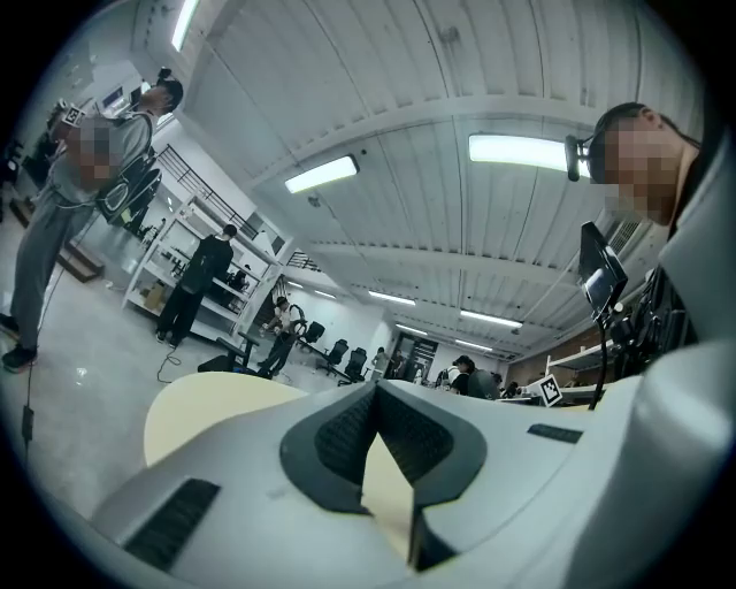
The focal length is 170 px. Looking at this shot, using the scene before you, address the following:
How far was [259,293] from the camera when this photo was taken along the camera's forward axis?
3146 mm

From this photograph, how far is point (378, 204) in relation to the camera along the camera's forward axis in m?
2.214

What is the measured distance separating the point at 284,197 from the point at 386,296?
302.3 cm

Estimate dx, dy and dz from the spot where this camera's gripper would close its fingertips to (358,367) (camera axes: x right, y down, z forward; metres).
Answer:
(-0.378, 2.014, 4.450)

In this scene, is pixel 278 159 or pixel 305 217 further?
pixel 305 217

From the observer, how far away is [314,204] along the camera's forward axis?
2.136 metres

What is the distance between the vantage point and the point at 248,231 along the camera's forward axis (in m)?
7.387

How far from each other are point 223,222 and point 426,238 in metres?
3.178

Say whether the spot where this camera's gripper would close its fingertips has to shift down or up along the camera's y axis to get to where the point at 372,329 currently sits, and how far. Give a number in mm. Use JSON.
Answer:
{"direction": "down", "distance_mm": 1016}

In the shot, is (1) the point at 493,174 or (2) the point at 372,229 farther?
(2) the point at 372,229

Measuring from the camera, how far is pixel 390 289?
187.38 inches

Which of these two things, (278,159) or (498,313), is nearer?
(278,159)

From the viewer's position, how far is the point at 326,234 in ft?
11.338

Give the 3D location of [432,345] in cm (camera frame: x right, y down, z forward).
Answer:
(192.0, 166.1, 514.7)

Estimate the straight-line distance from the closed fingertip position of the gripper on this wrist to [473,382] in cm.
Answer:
34.1

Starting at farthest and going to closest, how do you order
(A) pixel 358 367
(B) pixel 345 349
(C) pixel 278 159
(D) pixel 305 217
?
(B) pixel 345 349 > (A) pixel 358 367 > (D) pixel 305 217 > (C) pixel 278 159

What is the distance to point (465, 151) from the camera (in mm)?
1173

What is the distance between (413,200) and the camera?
1.949 m

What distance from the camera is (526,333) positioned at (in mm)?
3482

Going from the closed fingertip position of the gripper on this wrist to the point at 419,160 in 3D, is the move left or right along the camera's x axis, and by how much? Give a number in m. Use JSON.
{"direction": "right", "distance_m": 0.464}

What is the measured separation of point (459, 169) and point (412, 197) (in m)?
0.652

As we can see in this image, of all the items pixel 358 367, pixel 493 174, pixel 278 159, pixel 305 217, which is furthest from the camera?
pixel 358 367

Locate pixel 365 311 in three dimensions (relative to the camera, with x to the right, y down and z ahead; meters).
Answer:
(-0.198, 0.563, 5.257)

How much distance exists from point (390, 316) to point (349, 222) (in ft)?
10.967

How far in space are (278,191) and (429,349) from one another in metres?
5.568

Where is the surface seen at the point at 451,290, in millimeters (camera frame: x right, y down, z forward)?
(1676, -48, 3464)

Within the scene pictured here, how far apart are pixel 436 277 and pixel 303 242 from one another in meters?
3.099
